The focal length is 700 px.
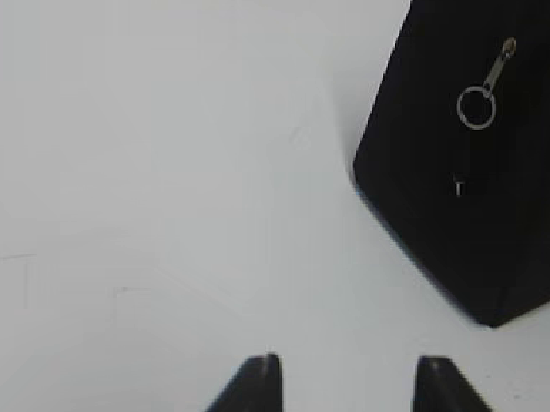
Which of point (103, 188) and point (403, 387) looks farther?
point (103, 188)

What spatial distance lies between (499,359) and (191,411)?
0.592ft

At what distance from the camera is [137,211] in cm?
48.8

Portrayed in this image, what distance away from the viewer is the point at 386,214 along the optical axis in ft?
1.533

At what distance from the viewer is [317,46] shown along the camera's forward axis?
631mm

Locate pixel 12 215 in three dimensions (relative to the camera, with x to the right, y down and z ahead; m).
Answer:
(-0.173, 0.007, 0.484)

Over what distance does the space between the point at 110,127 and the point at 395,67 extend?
0.241m

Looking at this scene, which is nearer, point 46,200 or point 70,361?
point 70,361

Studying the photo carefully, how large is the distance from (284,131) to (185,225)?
0.120 metres

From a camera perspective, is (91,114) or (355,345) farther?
(91,114)

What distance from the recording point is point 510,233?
1.209ft

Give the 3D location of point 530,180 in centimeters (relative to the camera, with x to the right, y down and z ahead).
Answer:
(12.8, -1.3, 34.2)

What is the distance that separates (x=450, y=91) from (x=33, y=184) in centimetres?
29.8

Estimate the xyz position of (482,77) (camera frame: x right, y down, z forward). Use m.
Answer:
(0.104, -0.064, 0.345)

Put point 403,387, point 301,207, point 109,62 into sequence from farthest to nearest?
point 109,62 → point 301,207 → point 403,387

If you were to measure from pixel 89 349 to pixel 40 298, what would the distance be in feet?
0.165

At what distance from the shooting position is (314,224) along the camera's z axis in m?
0.482

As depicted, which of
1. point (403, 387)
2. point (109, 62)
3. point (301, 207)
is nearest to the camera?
point (403, 387)

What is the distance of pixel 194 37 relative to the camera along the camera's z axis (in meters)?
0.636

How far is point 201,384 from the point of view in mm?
396

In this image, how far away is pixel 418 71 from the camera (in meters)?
0.386

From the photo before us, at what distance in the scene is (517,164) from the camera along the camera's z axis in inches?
13.57

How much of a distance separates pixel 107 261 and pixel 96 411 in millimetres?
104
